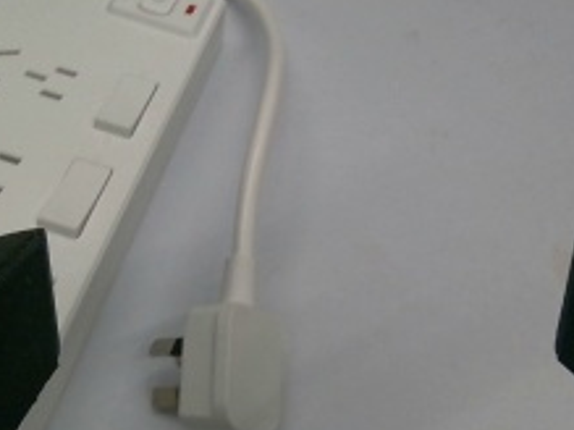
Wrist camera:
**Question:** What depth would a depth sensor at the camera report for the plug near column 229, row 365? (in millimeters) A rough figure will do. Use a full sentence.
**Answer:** The distance from the camera to the plug near column 229, row 365 is 151 millimetres.

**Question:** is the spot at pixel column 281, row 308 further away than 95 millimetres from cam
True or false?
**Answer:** true

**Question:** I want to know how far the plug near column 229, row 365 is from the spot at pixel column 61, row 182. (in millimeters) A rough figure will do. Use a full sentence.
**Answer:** Between the plug near column 229, row 365 and the spot at pixel column 61, row 182, the distance is 84 millimetres.

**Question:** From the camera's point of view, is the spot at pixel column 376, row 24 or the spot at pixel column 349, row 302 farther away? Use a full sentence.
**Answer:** Measured from the camera, the farther of the spot at pixel column 349, row 302 and the spot at pixel column 376, row 24 is the spot at pixel column 376, row 24.

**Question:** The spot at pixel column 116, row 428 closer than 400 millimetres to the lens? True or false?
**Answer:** true

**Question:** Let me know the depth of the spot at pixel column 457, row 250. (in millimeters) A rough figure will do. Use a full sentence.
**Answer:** The spot at pixel column 457, row 250 sits 230 millimetres from the camera.

